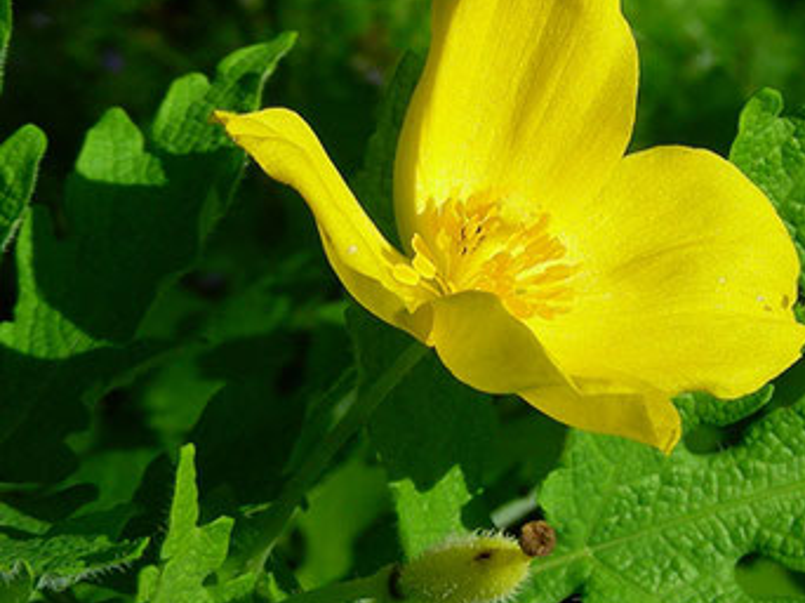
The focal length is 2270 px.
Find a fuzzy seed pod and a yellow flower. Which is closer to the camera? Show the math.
Fuzzy seed pod: at (462, 575), depth ≈ 17.5 cm
Yellow flower: at (551, 213), depth ≈ 20.0 cm
Depths: 17.5 < 20.0
Closer to the camera: fuzzy seed pod
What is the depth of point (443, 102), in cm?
19.4
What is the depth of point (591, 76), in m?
0.196
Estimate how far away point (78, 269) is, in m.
0.198
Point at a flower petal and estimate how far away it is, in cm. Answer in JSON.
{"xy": [521, 81], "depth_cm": 19.9}
